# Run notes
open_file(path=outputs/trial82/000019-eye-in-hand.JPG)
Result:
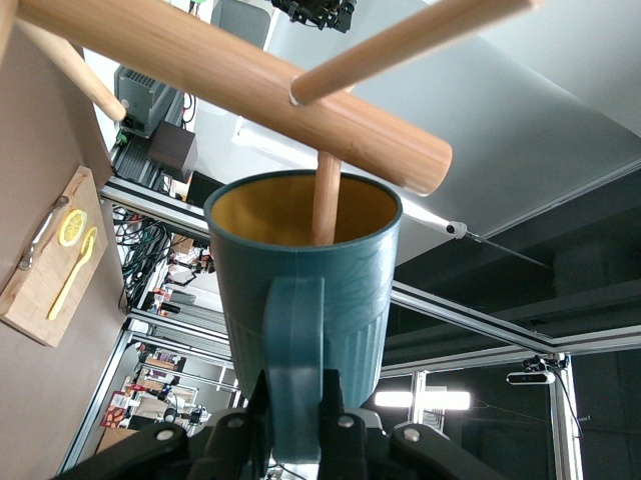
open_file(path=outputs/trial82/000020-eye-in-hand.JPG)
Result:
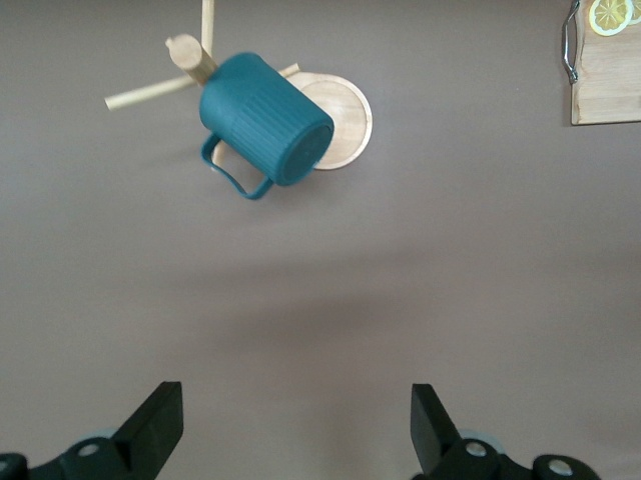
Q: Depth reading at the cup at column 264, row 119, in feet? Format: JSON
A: {"value_ft": 1.0}
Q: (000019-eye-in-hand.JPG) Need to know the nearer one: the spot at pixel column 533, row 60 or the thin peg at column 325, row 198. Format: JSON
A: {"value": "thin peg at column 325, row 198"}
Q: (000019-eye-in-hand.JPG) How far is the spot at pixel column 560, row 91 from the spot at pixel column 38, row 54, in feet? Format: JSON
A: {"value_ft": 8.8}
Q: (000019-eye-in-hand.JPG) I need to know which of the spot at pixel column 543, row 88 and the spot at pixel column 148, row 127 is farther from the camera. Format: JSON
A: {"value": "spot at pixel column 543, row 88"}
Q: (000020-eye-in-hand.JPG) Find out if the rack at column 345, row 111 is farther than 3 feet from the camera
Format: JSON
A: {"value": false}
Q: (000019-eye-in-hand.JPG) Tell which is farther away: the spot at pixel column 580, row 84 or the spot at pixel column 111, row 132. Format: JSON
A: {"value": "spot at pixel column 580, row 84"}
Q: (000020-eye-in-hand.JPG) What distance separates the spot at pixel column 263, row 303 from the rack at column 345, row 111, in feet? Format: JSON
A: {"value_ft": 1.1}
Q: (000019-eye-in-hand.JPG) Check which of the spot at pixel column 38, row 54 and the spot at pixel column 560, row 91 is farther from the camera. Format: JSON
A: {"value": "spot at pixel column 560, row 91"}
